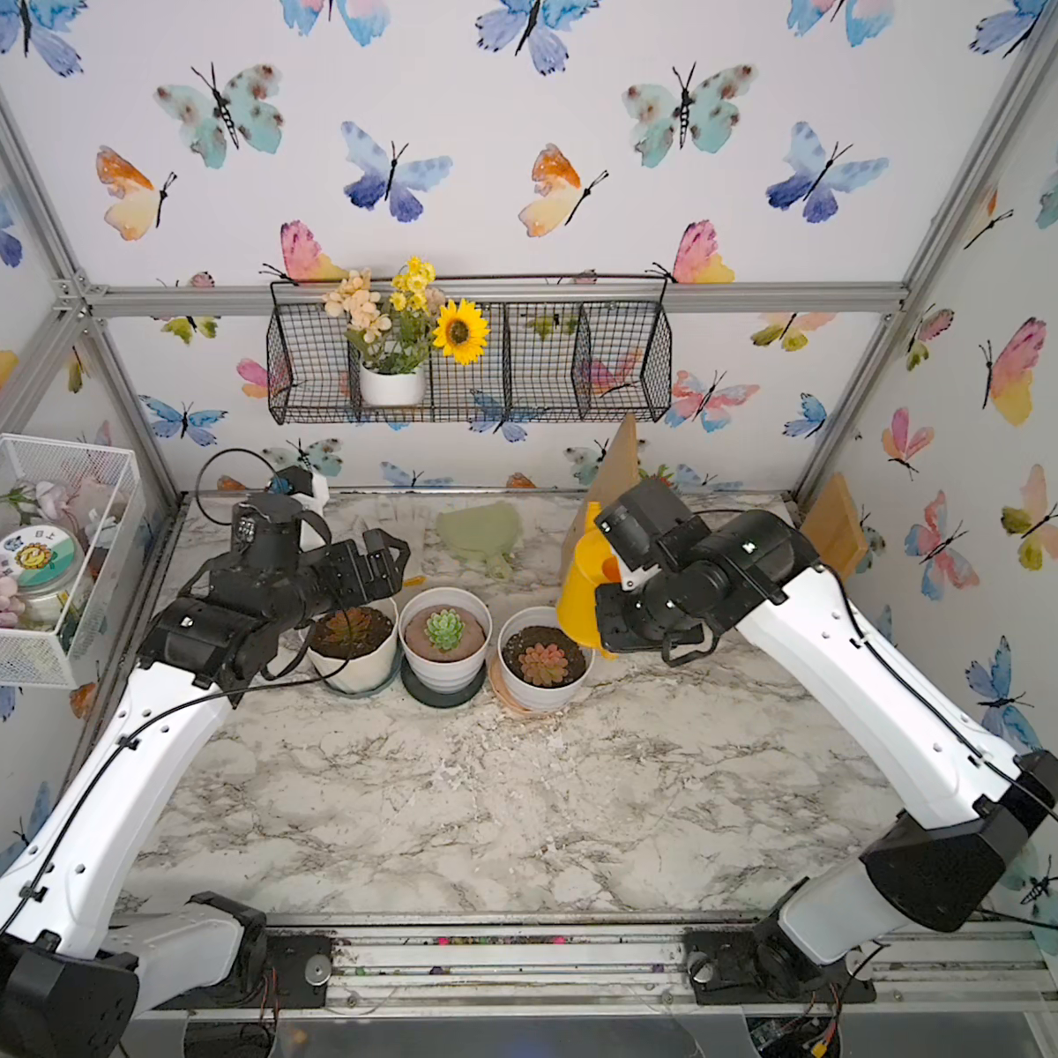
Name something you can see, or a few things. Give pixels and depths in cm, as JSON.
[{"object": "white pot green succulent", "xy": [446, 631], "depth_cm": 91.7}, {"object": "white pot artificial flowers", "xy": [398, 329], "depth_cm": 87.6}, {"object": "aluminium base rail", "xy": [372, 973], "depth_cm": 76.3}, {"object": "white wire mesh basket", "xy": [11, 592], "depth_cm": 62.9}, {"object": "dark green pot saucer", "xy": [436, 698], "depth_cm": 95.6}, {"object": "green leaf-shaped dish", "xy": [490, 532], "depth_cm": 118.9}]
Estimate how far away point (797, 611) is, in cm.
46.4
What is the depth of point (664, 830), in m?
0.855
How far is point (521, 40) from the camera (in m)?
0.746
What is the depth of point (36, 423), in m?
0.819
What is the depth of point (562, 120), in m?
0.799
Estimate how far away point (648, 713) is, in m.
0.964
